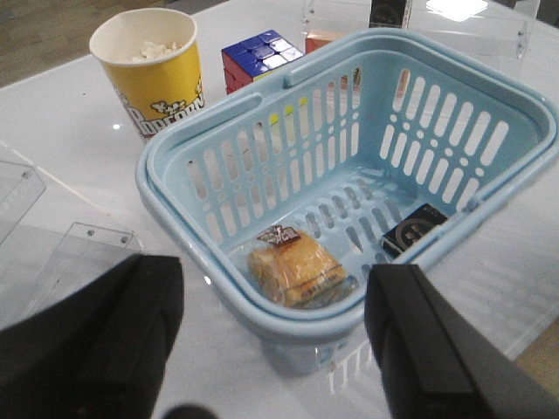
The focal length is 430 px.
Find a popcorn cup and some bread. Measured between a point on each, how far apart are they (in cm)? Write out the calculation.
Popcorn cup: pixel (154, 76), depth ~ 46.7 cm
Bread: pixel (293, 271), depth ~ 40.9 cm
Offset across the image ~ 25.1 cm
Depth offset = 46.7 - 40.9 = 5.8 cm
Straight-line distance = sqrt(offset across the image**2 + depth offset**2) = sqrt(25.1**2 + 5.8**2) = 25.8 cm
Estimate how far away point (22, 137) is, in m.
0.651
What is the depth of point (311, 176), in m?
0.523
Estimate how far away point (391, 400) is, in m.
0.089
